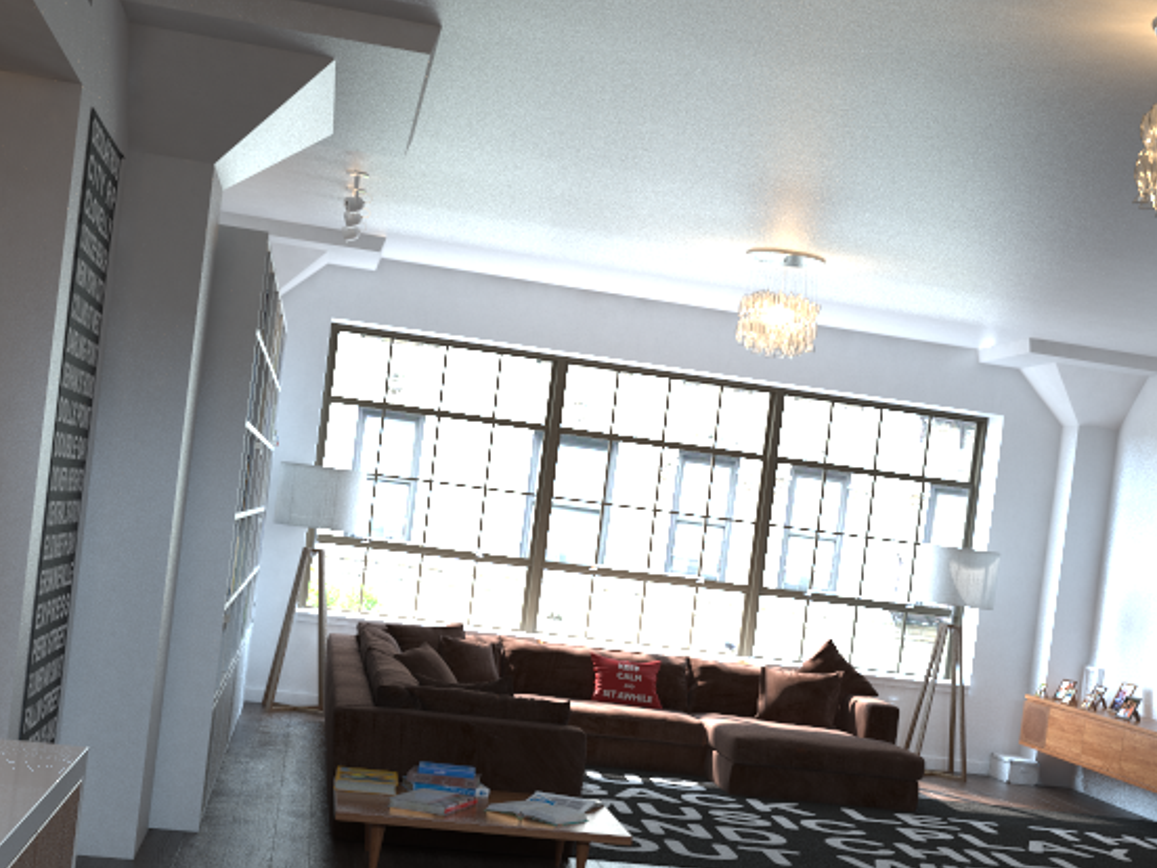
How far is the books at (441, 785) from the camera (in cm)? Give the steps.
Edge pixels: (404, 781), (488, 791)
Actual size ≈ 34.2 cm
Size in the image = sqrt((488 - 404)^2 + (791 - 781)^2) = 85 px
Focal length ≈ 1860 px
Depth = focal length * actual size / size in the image = 1860 * 34.2 / 85 = 748.4 cm
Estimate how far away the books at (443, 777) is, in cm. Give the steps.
Edge pixels: (406, 775), (478, 779)
Actual size ≈ 29.1 cm
Size in the image = sqrt((478 - 406)^2 + (779 - 775)^2) = 72 px
Depth = focal length * actual size / size in the image = 1860 * 29.1 / 72 = 751.8 cm
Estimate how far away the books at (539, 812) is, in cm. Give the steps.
Edge pixels: (491, 803), (585, 821)
Actual size ≈ 37.1 cm
Size in the image = sqrt((585 - 491)^2 + (821 - 803)^2) = 96 px
Depth = focal length * actual size / size in the image = 1860 * 37.1 / 96 = 718.8 cm
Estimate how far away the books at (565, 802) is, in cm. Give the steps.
Edge pixels: (526, 797), (599, 808)
Actual size ≈ 30.0 cm
Size in the image = sqrt((599 - 526)^2 + (808 - 797)^2) = 74 px
Depth = focal length * actual size / size in the image = 1860 * 30.0 / 74 = 754.1 cm
